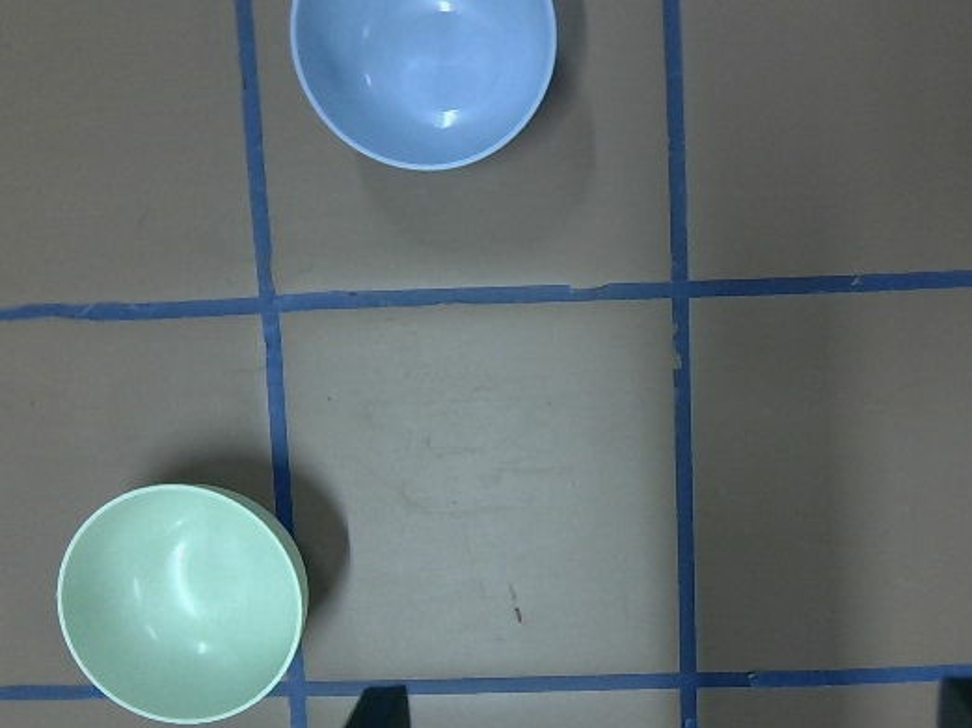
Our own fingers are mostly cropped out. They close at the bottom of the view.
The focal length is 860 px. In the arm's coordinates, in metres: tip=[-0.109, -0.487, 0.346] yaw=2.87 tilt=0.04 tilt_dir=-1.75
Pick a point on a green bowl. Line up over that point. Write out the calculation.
Green bowl: pixel (179, 578)
Going straight down, the gripper lands at: (629, 445)
Offset right in the image ≈ -0.272 m
Offset up in the image ≈ -0.074 m
Image right, in the arm's axes = (cos(yaw), sin(yaw)) = (cos(2.87), sin(2.87)) = (-0.963, 0.268)
Image up, in the arm's axes = (-sin(yaw), cos(yaw)) = (-0.268, -0.963)
Move = offset right · image right + offset up · image up = -0.272 · (-0.963, 0.268) + (-0.074) · (-0.268, -0.963) = (0.282, -0.002) m
Goal = tip + move = (-0.109, -0.487) + (0.282, -0.002) = (0.173, -0.489) m
Distance to move = √(0.282² + (-0.002)²) = 0.282 m
Already lined up (within 0.02 m)? 0.282 ≥ 0.02, so no
